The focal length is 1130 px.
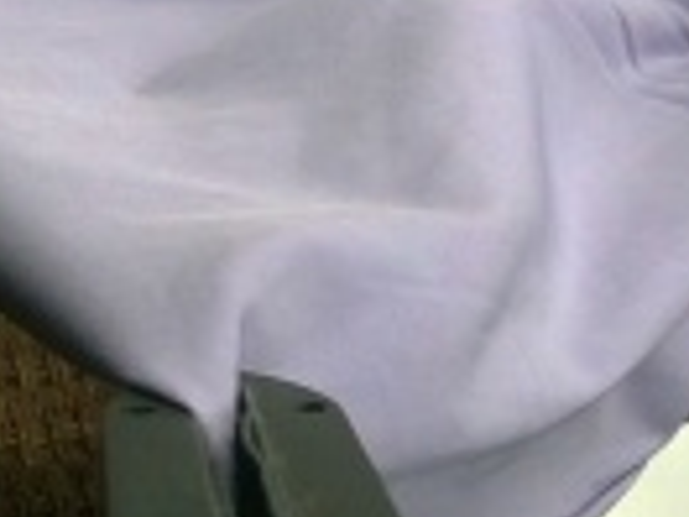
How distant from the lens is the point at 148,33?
182 mm

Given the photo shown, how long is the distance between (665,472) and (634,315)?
37.7 cm

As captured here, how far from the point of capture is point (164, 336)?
120 millimetres

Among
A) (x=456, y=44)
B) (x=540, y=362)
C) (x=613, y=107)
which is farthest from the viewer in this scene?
(x=613, y=107)

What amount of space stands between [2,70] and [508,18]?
8.2 centimetres

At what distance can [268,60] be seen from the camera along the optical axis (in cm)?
17.8

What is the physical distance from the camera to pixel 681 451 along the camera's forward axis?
548 millimetres

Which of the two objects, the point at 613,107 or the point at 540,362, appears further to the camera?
the point at 613,107

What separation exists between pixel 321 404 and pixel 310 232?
1.29 inches

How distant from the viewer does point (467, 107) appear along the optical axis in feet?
0.578

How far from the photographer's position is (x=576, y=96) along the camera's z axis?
20.1 centimetres

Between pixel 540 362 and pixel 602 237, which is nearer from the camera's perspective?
pixel 540 362

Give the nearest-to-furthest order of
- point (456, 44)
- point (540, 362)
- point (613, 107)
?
point (540, 362)
point (456, 44)
point (613, 107)

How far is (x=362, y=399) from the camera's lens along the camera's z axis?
0.454 ft

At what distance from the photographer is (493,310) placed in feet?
0.517

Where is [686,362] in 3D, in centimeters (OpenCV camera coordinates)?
(5.2, 1.7, 19.1)

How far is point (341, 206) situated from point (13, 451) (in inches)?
8.86

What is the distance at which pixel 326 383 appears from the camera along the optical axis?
13.5 centimetres

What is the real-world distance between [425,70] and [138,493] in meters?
0.107

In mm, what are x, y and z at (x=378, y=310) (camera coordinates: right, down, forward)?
(4, 7, 142)

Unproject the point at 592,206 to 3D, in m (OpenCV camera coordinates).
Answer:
(0.037, -0.007, 0.188)
